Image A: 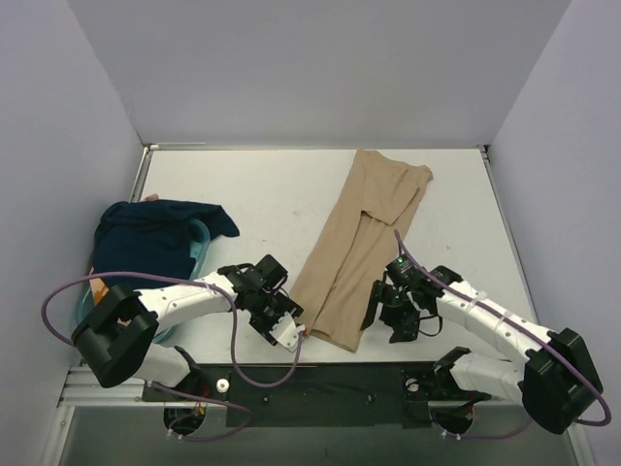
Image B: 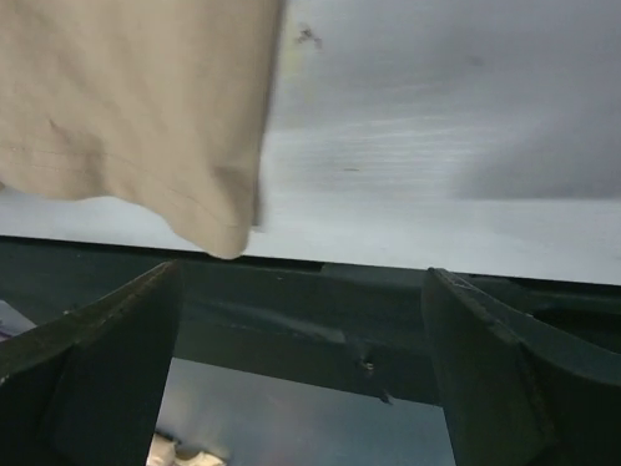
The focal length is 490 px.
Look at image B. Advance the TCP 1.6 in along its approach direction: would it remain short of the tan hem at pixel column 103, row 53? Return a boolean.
true
